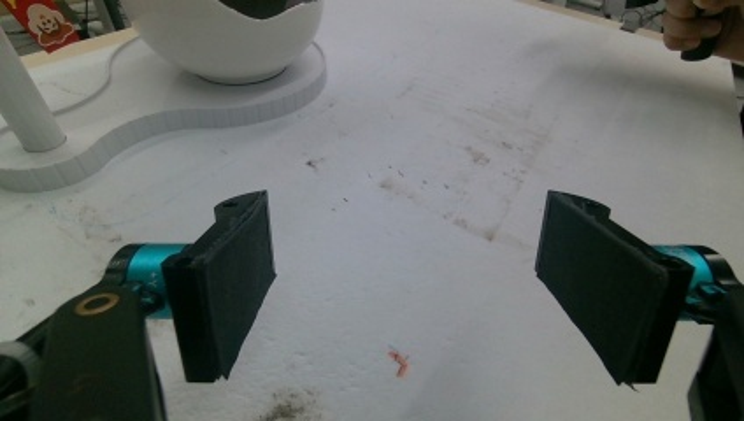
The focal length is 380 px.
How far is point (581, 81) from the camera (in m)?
0.380
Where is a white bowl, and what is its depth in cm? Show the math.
Pixel: (236, 48)
Edge pixels: (148, 42), (309, 42)
Span in the image = 309 - 148 = 161 px
Physical span ≈ 10.6 cm
Depth = focal length * physical span / span in the image = 380 * 10.6 / 161 = 25.0 cm
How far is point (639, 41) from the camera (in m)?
0.490
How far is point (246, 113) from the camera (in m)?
0.267
